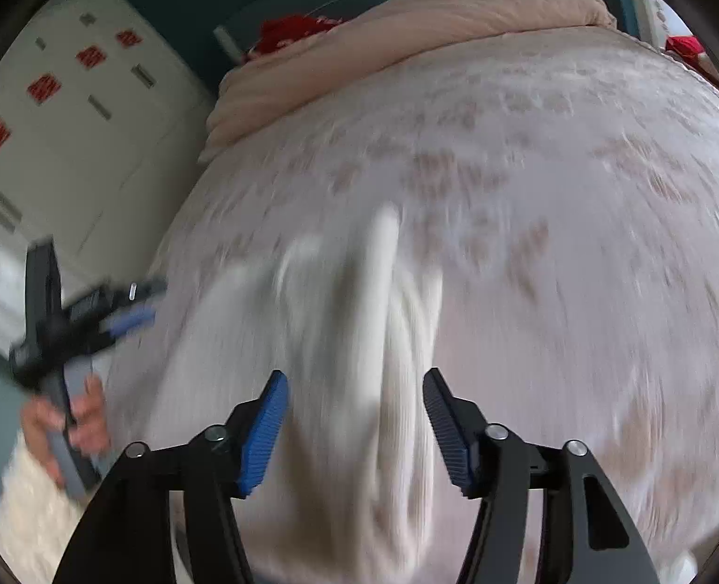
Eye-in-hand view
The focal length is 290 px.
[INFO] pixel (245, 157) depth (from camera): 0.677 metres
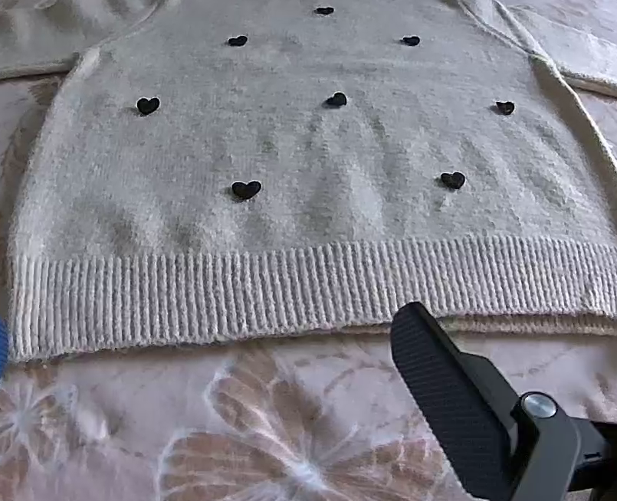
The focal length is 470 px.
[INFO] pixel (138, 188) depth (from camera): 0.349 metres
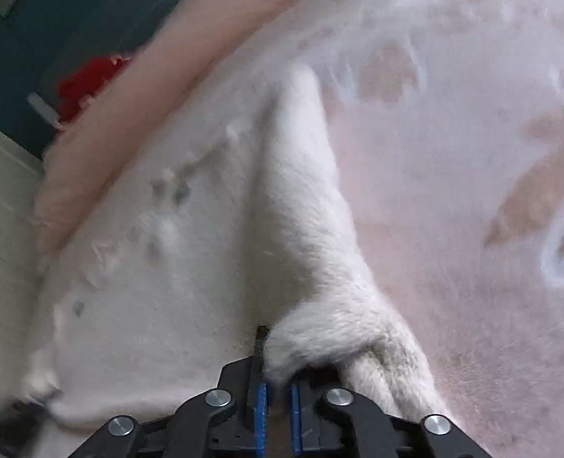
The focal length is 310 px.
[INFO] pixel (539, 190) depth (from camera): 0.082 metres
